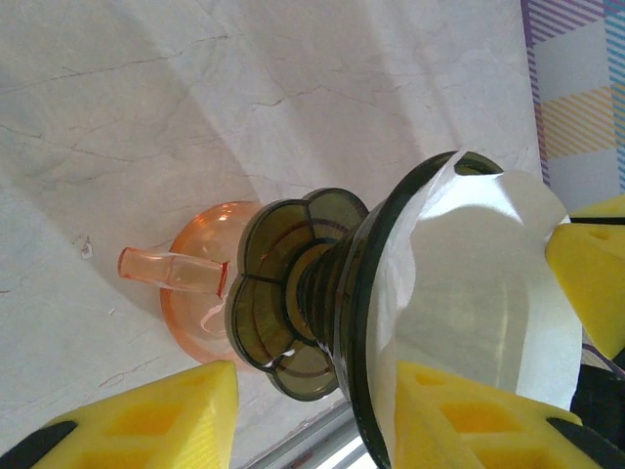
Camera distance of the surface at (457, 394) (centimeters)? Number only.
7.2
The surface at (42, 94): more than 25 cm from the lens or not? (Y/N)
N.
Which is the more distant of the surface at (266, 166) and the surface at (490, 427)?
surface at (266, 166)
How far is the surface at (232, 37) from where the picture was taken (centimeters)? Number only.
25.4
Estimate, in the real 3D scene, the distance from the surface at (42, 94) to the surface at (266, 166). (in centimeters) Number only.
13.2
distance from the surface at (252, 277) to the surface at (457, 394) (centimeters)? Number only.
9.7
Estimate the real-world distance between the surface at (232, 37) and the surface at (547, 237). (in centimeters) Number only.
22.3
